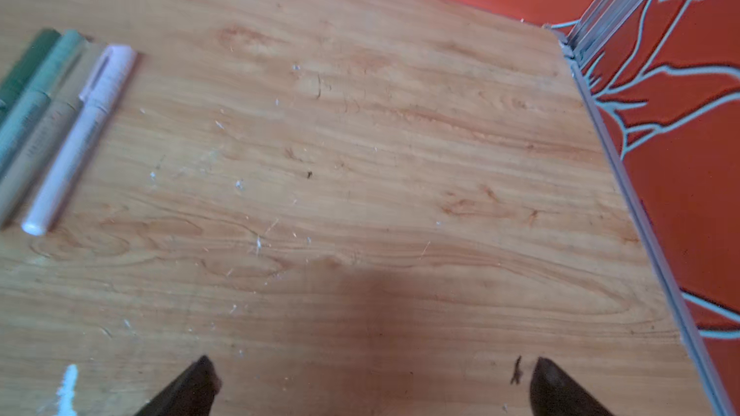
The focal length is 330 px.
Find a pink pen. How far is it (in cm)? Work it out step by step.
Pixel: (114, 64)
Edges: (32, 234), (123, 45)
Span in pixels = sqrt((123 - 32)**2 + (234 - 45)**2) = 210 px
True span ~ 13.5 cm
Distance from the camera = focal length * true span / span in pixels = 330 * 13.5 / 210 = 21.2 cm
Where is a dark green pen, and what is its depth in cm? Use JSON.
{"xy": [3, 102], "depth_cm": 19.9}
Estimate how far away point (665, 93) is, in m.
0.37
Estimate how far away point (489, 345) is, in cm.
20.7
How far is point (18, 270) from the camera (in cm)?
16.7
